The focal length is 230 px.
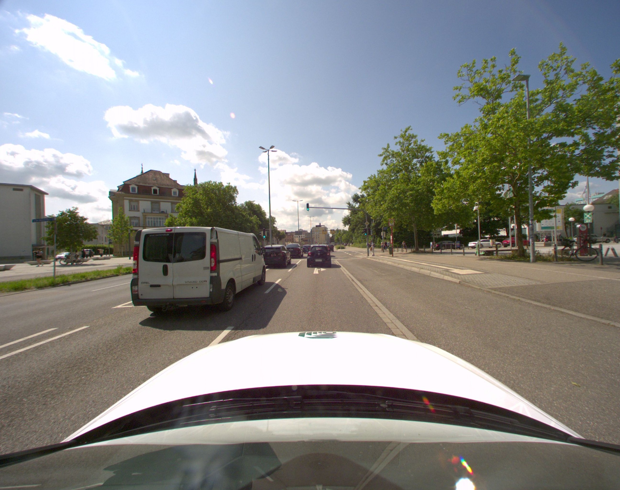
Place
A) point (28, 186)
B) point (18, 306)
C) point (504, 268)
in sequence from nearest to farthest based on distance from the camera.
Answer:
point (18, 306)
point (504, 268)
point (28, 186)

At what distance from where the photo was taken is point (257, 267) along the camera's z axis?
7998 mm

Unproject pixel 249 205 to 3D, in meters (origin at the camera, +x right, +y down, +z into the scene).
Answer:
(-22.32, -12.77, 79.46)

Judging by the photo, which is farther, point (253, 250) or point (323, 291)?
point (253, 250)

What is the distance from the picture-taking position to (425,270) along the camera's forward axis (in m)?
10.3

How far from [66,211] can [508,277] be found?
122ft

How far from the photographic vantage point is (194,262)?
4609mm

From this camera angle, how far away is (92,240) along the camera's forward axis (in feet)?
84.4

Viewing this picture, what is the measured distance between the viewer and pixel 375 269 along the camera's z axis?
41.2 ft

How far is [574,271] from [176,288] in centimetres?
1176

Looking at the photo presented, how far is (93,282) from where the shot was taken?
12070mm

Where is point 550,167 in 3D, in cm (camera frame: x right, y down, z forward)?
(977, -310, 958)

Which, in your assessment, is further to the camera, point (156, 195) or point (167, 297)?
point (156, 195)

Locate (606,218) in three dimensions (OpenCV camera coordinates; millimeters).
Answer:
(71717, -6208, 56882)

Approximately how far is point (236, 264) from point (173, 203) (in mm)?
67078

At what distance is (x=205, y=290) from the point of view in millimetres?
4602

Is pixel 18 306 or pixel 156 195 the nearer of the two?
pixel 18 306

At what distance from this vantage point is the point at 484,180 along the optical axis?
13843 millimetres

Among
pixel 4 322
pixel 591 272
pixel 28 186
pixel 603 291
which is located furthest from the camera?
pixel 28 186

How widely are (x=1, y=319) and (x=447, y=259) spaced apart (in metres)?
17.1

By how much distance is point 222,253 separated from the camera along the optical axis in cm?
515

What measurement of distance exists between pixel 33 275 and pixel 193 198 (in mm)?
33694

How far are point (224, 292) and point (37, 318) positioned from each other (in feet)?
13.6
